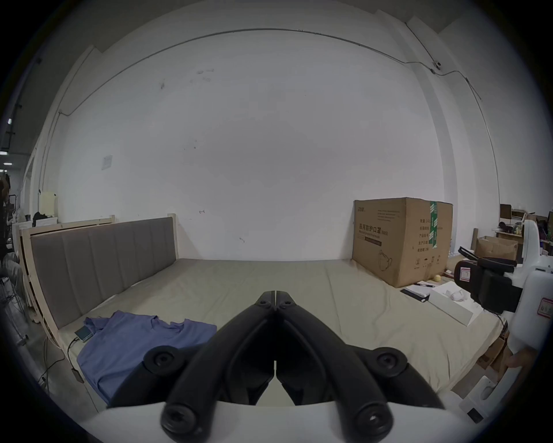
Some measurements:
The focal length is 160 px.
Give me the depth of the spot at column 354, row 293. 0.71 m
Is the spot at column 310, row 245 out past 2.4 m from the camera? No
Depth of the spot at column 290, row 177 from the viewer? 1.23 m
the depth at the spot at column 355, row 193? 1.25 m
